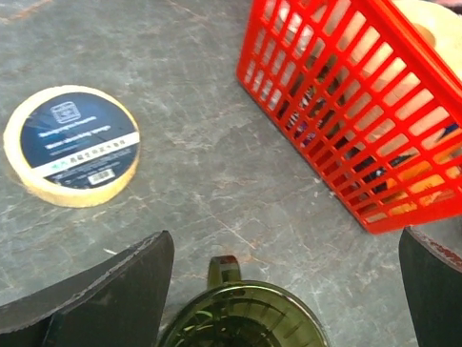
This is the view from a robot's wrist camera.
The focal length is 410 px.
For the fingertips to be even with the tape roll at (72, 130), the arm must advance 19 cm.
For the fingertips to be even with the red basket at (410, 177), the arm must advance 17 cm.
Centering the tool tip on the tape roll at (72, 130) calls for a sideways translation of 19 cm left.
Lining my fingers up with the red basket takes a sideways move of 11 cm right.
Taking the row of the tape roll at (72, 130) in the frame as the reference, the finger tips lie below it.
